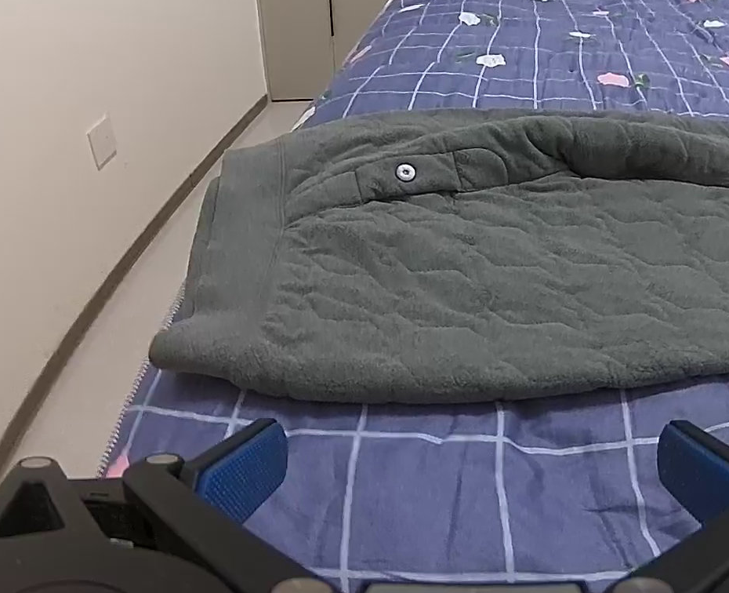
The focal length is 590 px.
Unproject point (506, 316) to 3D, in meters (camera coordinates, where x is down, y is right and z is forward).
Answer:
(0.011, 0.079, 0.319)

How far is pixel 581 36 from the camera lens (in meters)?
0.81

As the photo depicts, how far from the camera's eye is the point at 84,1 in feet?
3.47

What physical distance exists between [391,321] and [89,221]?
112.1cm

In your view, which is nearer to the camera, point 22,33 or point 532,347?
point 532,347

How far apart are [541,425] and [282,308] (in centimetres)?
15.5

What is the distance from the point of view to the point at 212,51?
1646mm

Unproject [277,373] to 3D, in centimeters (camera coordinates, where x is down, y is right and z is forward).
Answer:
(3.8, -4.5, 28.9)

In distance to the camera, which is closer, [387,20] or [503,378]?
[503,378]

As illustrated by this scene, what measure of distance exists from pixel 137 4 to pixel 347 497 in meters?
1.41

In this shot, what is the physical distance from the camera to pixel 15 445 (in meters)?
0.99

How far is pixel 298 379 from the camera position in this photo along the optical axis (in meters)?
0.29

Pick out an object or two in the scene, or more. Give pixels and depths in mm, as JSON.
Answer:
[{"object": "purple checked quilt", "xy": [625, 70], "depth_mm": 684}, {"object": "snap button", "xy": [406, 170], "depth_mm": 426}]

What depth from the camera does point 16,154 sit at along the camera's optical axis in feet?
3.17

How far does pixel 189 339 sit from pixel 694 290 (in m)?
0.30

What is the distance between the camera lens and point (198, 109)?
1.62 metres

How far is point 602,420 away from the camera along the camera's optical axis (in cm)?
26.7

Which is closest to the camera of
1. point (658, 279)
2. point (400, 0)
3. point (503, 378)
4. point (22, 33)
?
point (503, 378)
